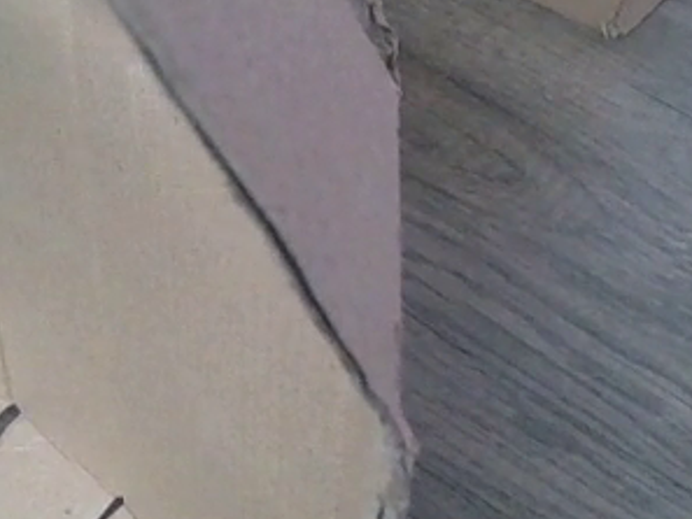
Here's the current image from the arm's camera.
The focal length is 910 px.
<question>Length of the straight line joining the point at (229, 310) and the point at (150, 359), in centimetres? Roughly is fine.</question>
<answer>About 4 centimetres, straight-line.</answer>
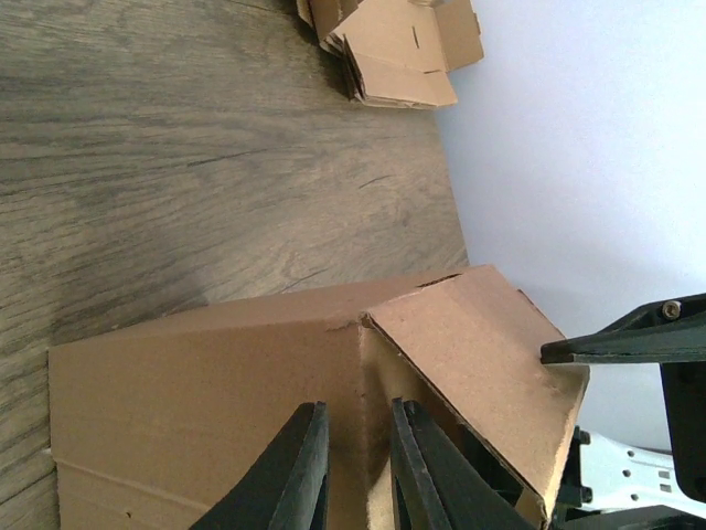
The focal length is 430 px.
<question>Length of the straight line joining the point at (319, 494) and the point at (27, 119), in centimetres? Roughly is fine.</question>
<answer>About 22 centimetres, straight-line.</answer>
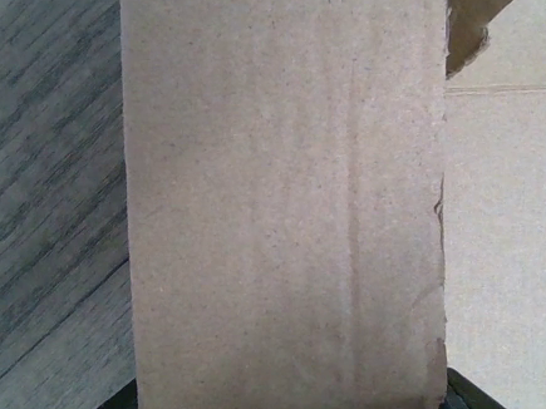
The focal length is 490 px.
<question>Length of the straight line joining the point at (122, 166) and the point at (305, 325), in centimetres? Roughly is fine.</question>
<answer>About 11 centimetres, straight-line.</answer>
